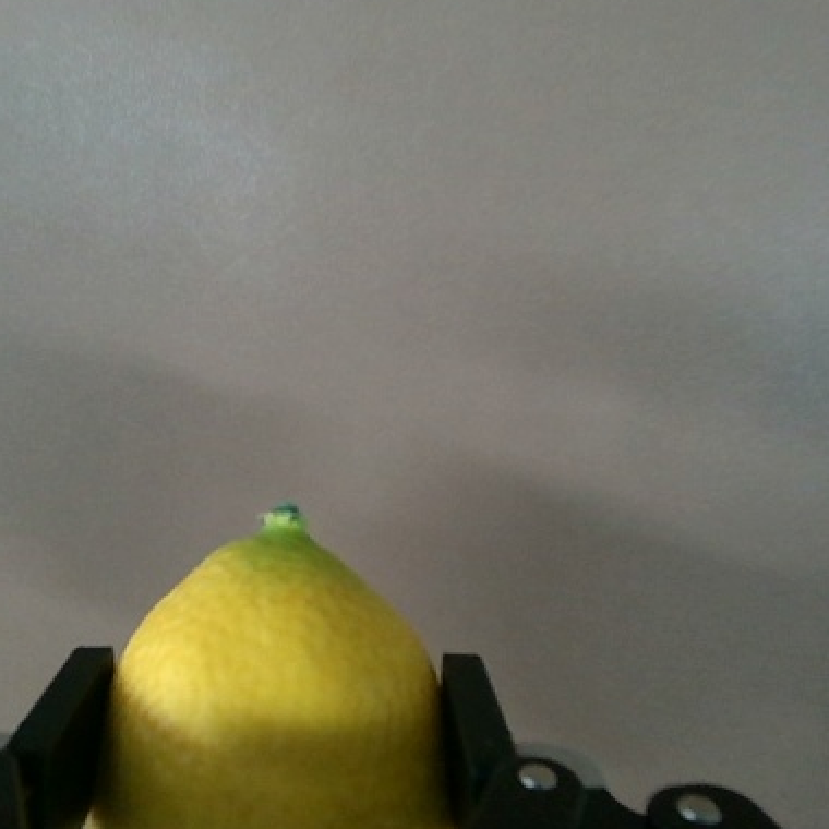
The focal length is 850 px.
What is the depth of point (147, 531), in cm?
29.0
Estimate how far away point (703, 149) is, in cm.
24.2
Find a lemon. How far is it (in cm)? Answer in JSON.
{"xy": [271, 777], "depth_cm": 12.1}
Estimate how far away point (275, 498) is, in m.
0.281
